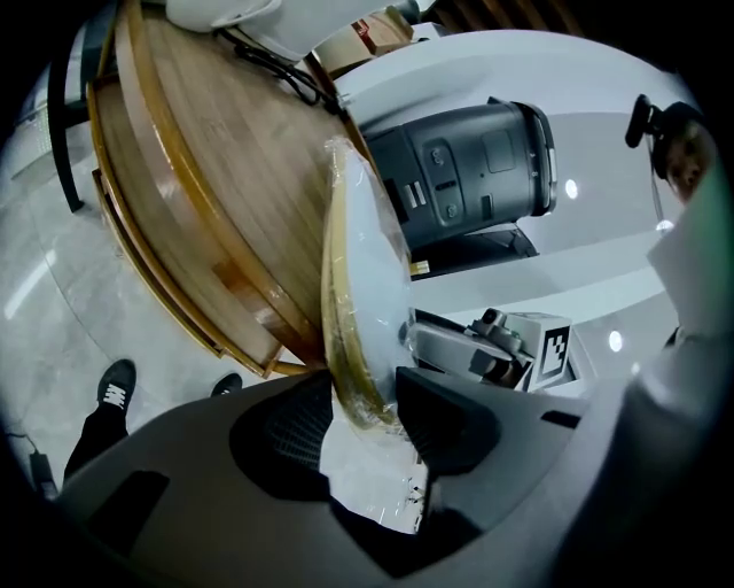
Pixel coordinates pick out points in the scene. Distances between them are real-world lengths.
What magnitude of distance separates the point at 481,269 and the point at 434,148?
0.523 m

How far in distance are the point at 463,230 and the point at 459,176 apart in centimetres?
24.5

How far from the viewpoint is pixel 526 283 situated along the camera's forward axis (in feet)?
1.626

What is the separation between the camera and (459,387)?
0.197 ft

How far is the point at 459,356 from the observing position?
0.114 m

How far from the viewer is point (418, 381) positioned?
0.243 feet

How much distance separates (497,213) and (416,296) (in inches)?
20.71

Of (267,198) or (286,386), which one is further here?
(267,198)

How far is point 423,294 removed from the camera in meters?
0.700

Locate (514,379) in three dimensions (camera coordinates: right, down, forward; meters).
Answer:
(0.132, 0.080, 0.114)

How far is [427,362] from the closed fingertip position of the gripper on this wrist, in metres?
0.042

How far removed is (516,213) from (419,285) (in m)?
0.582

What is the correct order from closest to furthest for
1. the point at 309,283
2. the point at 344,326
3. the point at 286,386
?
the point at 286,386 < the point at 344,326 < the point at 309,283

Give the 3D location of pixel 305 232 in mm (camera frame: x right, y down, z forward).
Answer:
(-43, -41, 120)

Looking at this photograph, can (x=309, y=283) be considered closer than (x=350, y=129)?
Yes

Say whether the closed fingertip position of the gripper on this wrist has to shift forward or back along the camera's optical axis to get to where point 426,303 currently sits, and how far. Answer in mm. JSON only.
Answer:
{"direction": "forward", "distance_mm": 546}

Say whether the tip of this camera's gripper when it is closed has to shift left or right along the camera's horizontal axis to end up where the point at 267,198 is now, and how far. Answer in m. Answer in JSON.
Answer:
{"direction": "left", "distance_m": 0.071}

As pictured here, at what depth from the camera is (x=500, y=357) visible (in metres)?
0.112

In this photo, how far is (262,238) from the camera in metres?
0.088

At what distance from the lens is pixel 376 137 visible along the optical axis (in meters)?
0.575

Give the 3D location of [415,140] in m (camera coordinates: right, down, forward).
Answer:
(0.193, -0.562, 0.524)

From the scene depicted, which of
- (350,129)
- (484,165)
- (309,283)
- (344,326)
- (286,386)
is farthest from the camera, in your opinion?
(484,165)

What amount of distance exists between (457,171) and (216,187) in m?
0.768

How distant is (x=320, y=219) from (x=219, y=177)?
81 millimetres

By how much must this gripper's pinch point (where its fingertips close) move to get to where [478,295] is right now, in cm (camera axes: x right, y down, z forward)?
(40.6, -2.9, 45.4)

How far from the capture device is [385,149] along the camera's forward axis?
56.9cm

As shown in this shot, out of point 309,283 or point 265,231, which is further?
point 309,283
